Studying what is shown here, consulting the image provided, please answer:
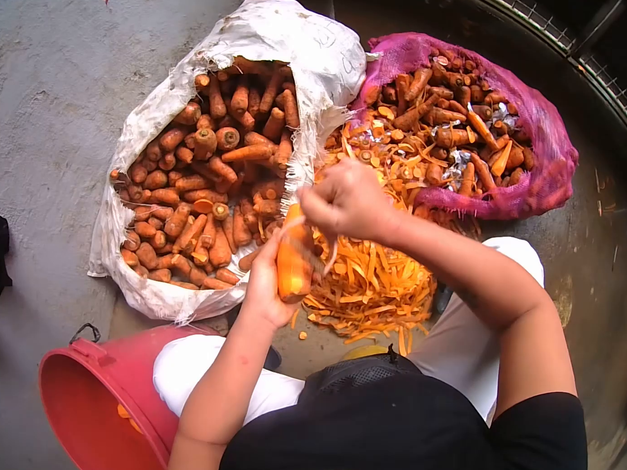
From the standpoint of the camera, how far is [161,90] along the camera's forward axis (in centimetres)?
62.1

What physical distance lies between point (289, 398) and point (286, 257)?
0.250 metres

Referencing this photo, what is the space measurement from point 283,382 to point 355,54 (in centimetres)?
81.3

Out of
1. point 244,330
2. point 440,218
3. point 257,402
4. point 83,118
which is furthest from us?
point 440,218

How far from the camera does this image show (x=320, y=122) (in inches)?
27.19

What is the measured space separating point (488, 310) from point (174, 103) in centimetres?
78.4

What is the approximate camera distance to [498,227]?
0.789m

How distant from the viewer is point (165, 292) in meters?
0.699

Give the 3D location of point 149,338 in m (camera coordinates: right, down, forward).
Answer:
(-0.418, 0.260, 0.580)

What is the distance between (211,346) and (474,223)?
819mm

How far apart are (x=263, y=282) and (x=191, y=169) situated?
2.020 feet

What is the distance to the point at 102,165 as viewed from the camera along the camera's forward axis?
0.656m

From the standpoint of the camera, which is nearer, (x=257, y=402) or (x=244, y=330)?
(x=244, y=330)

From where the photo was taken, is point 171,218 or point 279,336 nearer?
point 171,218

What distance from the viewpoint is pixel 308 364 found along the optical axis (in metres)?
0.815

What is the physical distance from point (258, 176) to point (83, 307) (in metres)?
0.805

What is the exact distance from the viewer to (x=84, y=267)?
2.270 ft

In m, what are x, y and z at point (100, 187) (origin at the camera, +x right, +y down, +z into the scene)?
(-0.666, -0.172, 0.678)

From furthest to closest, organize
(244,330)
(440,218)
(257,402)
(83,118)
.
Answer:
1. (440,218)
2. (83,118)
3. (257,402)
4. (244,330)

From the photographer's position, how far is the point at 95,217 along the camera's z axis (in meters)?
0.691

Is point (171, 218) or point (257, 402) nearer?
point (257, 402)

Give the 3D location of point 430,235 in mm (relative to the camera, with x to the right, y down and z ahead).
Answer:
(125, -1, 277)

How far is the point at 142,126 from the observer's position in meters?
0.610
